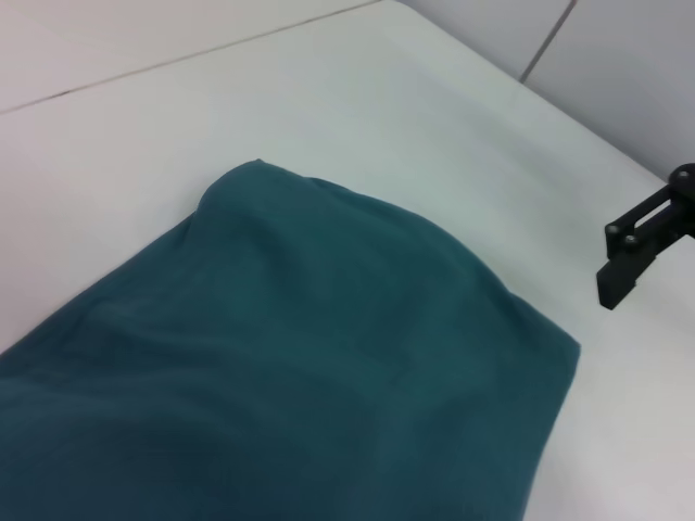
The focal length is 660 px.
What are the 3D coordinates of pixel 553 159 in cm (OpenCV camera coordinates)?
(20.2, -10.0, 62.9)

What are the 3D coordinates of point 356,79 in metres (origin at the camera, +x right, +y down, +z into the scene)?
(0.015, -0.163, 0.586)

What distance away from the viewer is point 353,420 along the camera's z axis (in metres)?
0.27

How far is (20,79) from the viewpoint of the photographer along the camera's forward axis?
405 millimetres

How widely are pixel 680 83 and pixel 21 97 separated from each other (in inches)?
22.98

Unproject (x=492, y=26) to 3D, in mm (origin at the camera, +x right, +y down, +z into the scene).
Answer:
(167, -262, 732)

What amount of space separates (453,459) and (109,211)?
220 mm

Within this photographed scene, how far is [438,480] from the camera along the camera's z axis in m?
0.27

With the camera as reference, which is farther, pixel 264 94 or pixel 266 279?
pixel 264 94

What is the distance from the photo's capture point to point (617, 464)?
37.9cm

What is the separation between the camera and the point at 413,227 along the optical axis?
36.6 cm

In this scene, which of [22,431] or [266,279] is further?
[266,279]

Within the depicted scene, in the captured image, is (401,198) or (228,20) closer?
(401,198)

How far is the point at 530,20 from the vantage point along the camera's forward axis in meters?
0.71

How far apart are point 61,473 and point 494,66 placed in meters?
0.64

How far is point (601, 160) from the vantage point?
2.198ft

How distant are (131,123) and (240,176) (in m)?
0.10

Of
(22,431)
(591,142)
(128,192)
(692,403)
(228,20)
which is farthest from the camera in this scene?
(591,142)

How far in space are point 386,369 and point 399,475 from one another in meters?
0.05

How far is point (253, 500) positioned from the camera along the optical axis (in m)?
0.23

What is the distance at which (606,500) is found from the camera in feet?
1.17

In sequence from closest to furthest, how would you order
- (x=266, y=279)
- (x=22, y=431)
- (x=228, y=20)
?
(x=22, y=431)
(x=266, y=279)
(x=228, y=20)

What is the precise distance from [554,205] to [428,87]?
0.554 feet
